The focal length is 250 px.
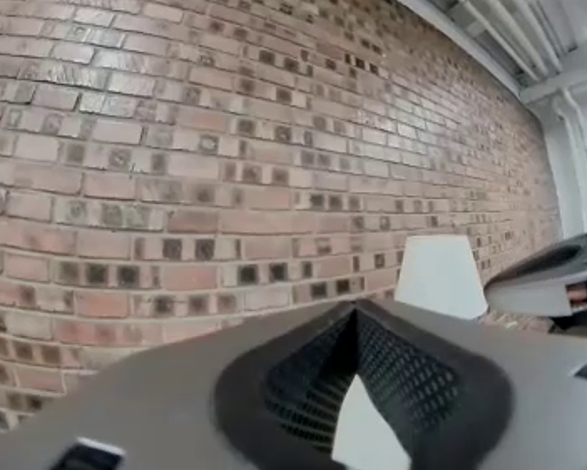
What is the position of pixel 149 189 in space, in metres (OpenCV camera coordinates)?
(-0.307, -0.084, 0.507)

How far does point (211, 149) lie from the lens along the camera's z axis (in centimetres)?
55.6

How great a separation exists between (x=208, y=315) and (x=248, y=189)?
0.968 ft

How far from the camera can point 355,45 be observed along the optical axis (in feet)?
2.393

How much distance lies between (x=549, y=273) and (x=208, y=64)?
742mm

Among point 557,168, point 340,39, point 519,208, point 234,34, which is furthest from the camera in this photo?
point 557,168

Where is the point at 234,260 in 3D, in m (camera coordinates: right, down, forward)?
(-0.132, 0.058, 0.584)

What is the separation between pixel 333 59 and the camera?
69.2 centimetres

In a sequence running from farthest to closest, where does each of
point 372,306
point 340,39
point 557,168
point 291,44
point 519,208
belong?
point 557,168 → point 519,208 → point 340,39 → point 291,44 → point 372,306

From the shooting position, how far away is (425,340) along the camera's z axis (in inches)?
2.87

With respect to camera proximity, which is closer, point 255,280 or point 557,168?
point 255,280

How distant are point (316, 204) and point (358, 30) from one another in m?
0.723

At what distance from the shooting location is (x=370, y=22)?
0.764 metres

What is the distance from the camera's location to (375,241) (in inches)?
29.37

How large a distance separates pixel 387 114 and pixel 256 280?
0.698 metres

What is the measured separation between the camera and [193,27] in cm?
51.1

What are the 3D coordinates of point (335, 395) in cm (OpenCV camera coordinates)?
(1.5, 6.8, 10.0)

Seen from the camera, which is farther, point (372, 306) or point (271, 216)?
point (271, 216)

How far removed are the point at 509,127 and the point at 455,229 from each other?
1224mm

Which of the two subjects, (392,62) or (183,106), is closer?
(183,106)

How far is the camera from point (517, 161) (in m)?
1.332

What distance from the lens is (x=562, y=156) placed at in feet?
5.646

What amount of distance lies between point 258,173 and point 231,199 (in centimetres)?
9.3
